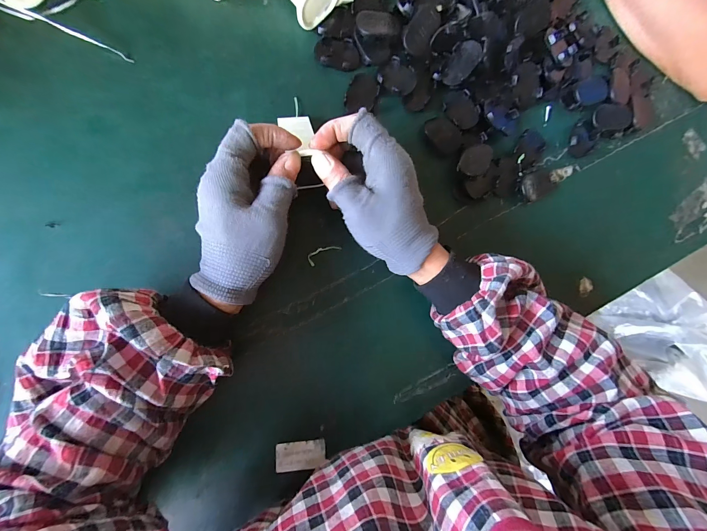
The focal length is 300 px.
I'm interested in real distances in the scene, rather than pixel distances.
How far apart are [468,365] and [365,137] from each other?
21.8 centimetres

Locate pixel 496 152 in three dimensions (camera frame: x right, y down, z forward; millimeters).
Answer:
(152, -120, 322)

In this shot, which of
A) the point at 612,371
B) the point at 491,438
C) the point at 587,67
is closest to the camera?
the point at 612,371

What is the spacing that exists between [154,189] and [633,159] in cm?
52.5

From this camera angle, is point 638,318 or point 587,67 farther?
point 638,318

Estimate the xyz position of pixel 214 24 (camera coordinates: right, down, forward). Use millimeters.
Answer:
(-132, -229, 288)

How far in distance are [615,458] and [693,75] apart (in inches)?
16.74

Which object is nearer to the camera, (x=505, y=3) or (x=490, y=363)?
(x=490, y=363)

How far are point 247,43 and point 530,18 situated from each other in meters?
0.299

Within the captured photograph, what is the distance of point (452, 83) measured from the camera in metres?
0.311

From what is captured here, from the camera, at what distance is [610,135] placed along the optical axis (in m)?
0.348

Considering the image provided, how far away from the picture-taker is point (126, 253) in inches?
10.43

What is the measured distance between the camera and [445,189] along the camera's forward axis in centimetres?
32.0

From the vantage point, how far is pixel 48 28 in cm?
25.7

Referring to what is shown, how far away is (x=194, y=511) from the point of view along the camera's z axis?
0.842 ft

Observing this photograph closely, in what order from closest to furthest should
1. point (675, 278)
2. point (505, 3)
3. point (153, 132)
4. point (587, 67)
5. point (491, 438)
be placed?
point (153, 132) < point (505, 3) < point (587, 67) < point (491, 438) < point (675, 278)

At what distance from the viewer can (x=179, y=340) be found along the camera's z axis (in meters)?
0.200

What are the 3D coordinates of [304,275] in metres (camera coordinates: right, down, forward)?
(-0.046, 0.009, 0.285)

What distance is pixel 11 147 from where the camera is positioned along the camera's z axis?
256 millimetres

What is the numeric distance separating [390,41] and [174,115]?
22.0 cm

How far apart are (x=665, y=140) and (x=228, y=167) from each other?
0.499 m

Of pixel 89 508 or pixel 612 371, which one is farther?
pixel 612 371

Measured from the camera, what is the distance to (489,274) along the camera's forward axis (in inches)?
9.74
